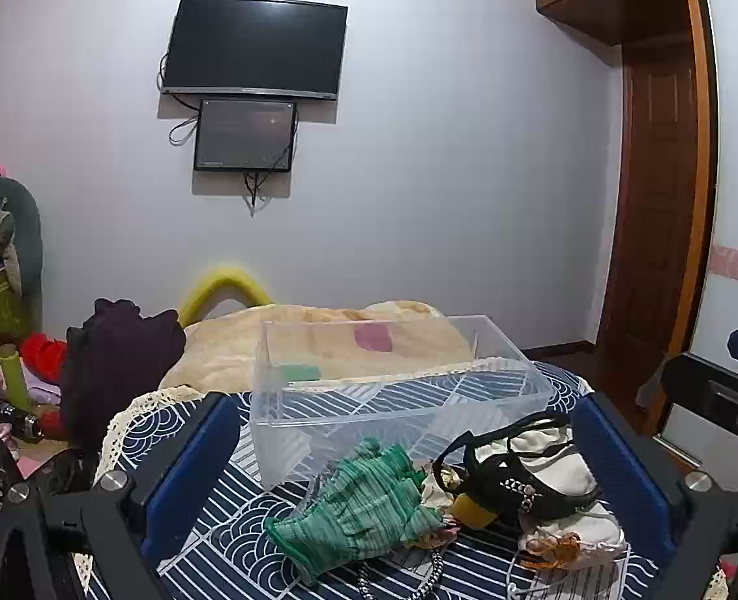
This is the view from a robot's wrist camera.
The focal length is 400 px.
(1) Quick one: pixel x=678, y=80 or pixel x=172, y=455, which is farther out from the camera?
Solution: pixel x=678, y=80
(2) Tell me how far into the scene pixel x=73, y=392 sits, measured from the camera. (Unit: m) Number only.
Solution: 0.64
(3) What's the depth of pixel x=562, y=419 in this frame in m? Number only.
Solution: 0.29
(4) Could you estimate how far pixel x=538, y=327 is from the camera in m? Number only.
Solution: 2.17
